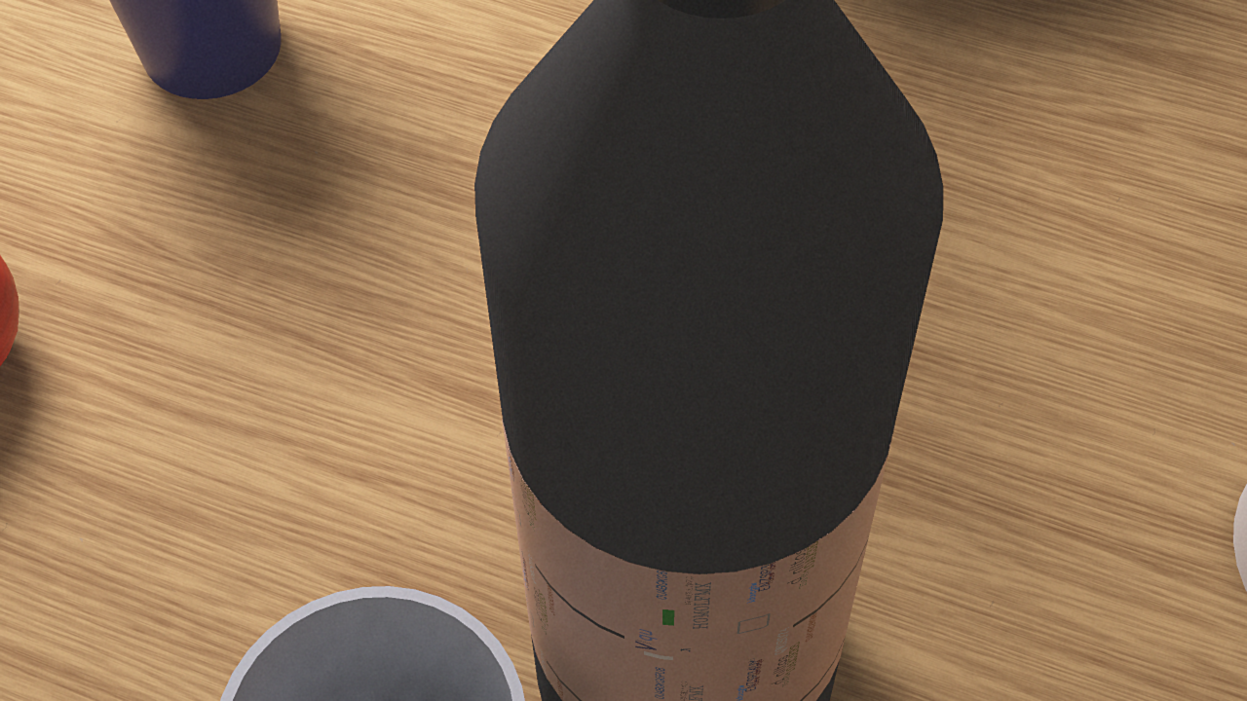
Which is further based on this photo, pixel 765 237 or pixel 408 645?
pixel 408 645

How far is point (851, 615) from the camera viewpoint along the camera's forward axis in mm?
549

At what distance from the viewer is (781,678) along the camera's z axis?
1.481 ft

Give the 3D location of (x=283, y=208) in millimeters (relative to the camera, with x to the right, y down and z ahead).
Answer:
(-117, -49, 630)

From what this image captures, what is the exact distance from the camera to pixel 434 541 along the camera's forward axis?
563 millimetres

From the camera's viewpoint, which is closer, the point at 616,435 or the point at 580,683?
the point at 616,435

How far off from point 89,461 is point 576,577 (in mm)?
231

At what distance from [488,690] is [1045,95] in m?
0.306

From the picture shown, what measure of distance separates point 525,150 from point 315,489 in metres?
0.272

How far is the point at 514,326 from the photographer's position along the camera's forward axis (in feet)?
1.116

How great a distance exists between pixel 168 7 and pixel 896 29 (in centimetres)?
25.9

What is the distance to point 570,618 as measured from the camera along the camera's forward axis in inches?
17.15

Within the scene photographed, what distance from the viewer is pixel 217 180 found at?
2.090ft

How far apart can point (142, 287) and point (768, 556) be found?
1.001 feet

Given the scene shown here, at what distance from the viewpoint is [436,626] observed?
47.8 centimetres

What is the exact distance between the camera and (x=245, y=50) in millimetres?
641

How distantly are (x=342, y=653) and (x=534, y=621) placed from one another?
56 millimetres

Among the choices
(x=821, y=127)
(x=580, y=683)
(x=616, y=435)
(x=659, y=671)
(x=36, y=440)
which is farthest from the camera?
(x=36, y=440)

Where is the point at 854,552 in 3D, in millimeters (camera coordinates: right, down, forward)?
(53, 47, 422)

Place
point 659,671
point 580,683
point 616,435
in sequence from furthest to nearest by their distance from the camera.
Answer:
point 580,683 > point 659,671 > point 616,435

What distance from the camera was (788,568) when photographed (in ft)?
1.294

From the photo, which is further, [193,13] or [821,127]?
[193,13]

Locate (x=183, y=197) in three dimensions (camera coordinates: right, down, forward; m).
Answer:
(-0.152, -0.053, 0.633)
